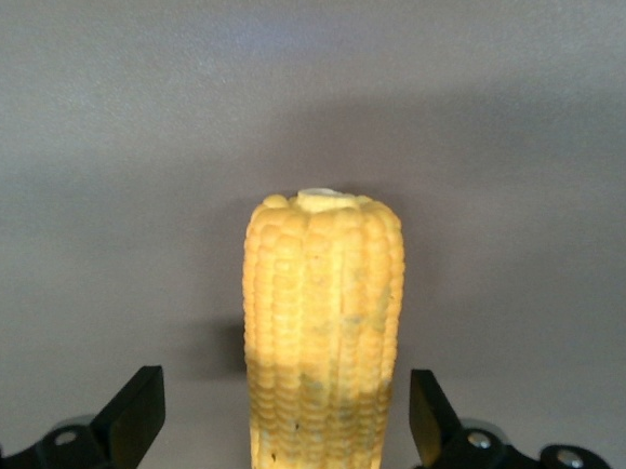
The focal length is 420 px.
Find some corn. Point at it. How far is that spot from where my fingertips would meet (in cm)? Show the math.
Where the fingertips would meet: at (290, 378), depth: about 16.4 cm
Corn: at (323, 254), depth: about 11.4 cm
Forward = object depth - fingertip depth = 11.4 - 16.4 = -5.0 cm
Right of the fingertips: about 1.2 cm
Down from the fingertips: about -5.2 cm
Distance = sqrt(forward^2 + right^2 + down^2) = sqrt((-5.0)^2 + 1.2^2 + (-5.2)^2) = 7.3 cm
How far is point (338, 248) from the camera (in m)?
0.114
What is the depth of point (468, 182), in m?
0.153
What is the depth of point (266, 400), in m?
0.130
